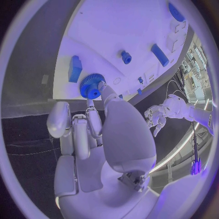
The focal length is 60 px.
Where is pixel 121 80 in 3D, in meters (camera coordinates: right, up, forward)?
(0.040, 0.067, 0.168)

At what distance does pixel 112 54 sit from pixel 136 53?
0.158ft

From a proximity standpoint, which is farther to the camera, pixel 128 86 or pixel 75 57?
pixel 128 86

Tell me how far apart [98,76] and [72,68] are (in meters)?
0.062

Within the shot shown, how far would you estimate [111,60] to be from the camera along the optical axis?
0.086 m

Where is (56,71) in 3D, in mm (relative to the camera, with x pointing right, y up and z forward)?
(-80, 48, 71)

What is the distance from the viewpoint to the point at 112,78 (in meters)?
0.146

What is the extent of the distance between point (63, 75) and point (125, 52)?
105 millimetres

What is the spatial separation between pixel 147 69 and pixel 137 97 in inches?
11.85

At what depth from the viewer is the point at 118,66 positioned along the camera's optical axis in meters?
0.104

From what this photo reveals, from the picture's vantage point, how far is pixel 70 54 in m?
0.062

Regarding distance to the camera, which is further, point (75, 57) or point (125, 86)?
point (125, 86)

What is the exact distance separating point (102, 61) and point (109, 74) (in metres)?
0.036

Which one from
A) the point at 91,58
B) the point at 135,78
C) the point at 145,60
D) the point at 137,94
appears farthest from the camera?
the point at 137,94

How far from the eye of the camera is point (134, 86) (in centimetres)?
24.2

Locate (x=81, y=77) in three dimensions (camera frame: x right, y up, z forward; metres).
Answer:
(-0.050, 0.049, 0.107)

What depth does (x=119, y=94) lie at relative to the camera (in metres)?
0.245

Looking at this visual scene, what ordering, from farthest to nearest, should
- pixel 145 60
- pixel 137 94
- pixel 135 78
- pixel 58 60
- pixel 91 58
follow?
pixel 137 94, pixel 135 78, pixel 145 60, pixel 91 58, pixel 58 60

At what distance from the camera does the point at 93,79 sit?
11.6 cm

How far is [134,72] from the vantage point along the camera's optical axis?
0.157 meters

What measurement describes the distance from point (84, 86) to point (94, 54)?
5.9 cm

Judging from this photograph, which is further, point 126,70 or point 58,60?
point 126,70

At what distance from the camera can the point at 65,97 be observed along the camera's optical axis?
12.7cm
